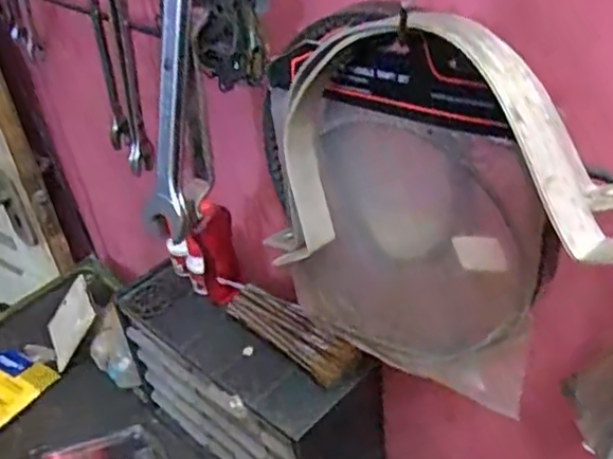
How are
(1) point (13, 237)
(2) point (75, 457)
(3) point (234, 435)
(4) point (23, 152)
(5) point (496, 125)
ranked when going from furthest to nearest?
(1) point (13, 237) > (4) point (23, 152) > (2) point (75, 457) > (3) point (234, 435) > (5) point (496, 125)

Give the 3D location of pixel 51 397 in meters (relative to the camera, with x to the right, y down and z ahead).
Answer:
(-0.344, 0.226, 0.933)

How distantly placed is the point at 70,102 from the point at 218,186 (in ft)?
1.17

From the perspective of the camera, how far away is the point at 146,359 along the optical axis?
80.8 centimetres

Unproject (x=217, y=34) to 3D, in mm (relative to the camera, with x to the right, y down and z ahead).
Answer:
(-71, -157, 557)

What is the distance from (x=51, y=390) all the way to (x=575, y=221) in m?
0.79

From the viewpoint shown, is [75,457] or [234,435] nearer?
[234,435]

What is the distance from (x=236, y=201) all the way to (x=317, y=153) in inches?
11.79

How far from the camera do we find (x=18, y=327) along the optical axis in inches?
41.29

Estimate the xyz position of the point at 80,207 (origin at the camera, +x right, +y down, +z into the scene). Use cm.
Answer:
(-37.0, -3.6, 113.8)

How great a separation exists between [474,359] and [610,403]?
0.09m

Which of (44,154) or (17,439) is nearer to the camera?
(17,439)

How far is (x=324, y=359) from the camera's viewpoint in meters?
0.66

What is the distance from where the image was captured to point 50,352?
38.54 inches

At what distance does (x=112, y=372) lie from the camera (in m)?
0.93

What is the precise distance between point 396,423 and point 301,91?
44.8cm

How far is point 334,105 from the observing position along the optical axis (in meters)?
0.48

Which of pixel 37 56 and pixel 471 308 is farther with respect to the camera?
pixel 37 56

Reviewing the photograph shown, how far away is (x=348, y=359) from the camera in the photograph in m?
0.64

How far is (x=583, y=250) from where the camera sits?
0.34m

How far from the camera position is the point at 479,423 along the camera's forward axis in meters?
0.72

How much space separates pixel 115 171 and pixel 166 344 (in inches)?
16.92

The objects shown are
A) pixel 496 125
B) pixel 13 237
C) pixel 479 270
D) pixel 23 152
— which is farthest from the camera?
pixel 13 237
